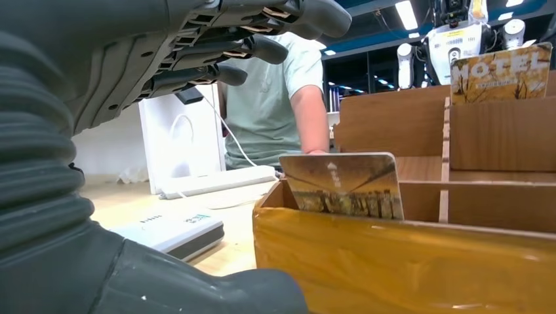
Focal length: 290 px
Between point (349, 104) and point (522, 222), the one that lies farther from the camera is point (349, 104).
The depth of point (545, 212) is 13 cm.
Measured point to point, point (304, 282) and point (545, 212) are 12 cm apart.
The segment joining point (349, 104) and point (522, 222) has a length of 17 cm.
Relative to the camera, point (304, 282) sits at a depth of 16 cm.
